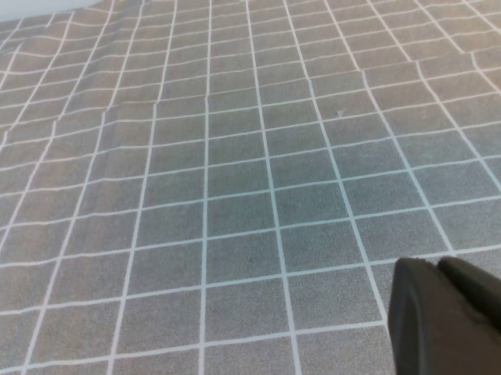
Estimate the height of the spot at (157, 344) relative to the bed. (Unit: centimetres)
0.0 centimeters.

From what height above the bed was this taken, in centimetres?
24.2 centimeters.

